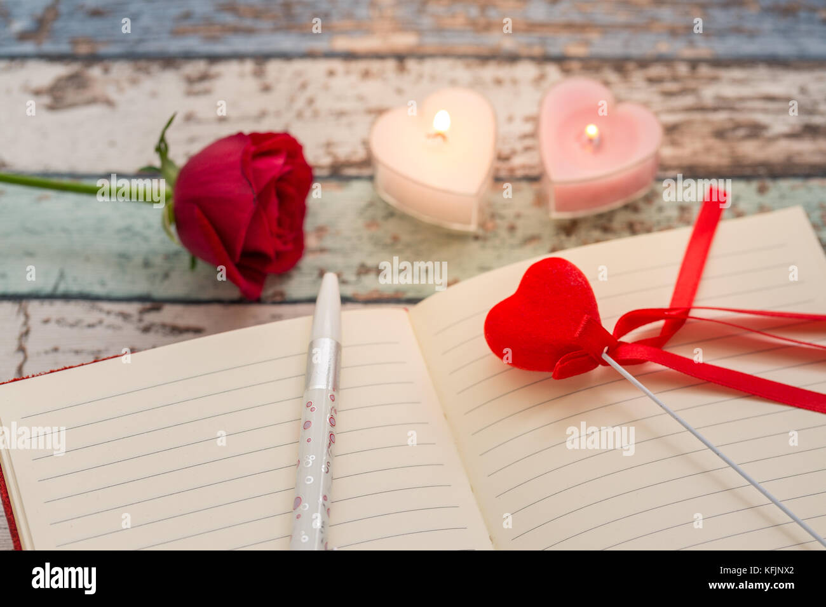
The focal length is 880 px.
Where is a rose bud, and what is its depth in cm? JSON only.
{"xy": [244, 206], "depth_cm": 26.1}
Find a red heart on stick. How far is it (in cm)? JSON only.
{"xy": [546, 318], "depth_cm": 25.6}
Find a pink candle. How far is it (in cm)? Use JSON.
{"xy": [595, 148], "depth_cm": 30.2}
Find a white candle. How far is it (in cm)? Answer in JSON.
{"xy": [436, 158], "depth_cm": 30.1}
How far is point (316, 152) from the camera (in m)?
0.322
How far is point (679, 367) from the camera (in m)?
0.254
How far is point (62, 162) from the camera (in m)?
0.320
